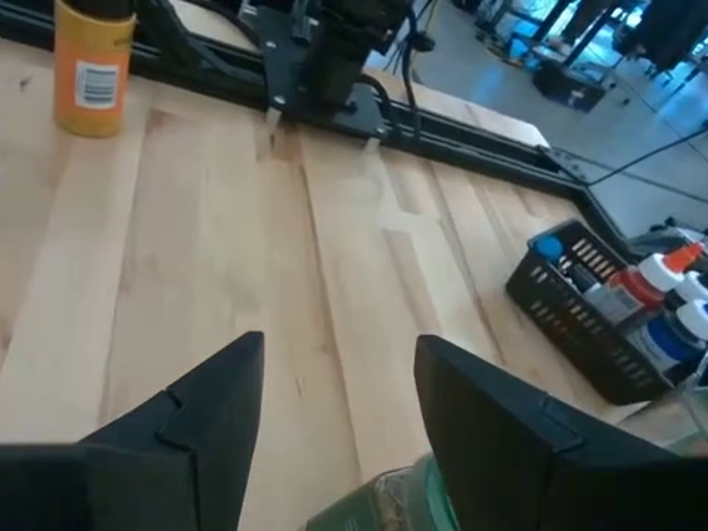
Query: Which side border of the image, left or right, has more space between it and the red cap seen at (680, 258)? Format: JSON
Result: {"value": "left"}
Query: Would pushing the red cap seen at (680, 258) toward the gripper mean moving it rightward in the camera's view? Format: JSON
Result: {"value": "no"}
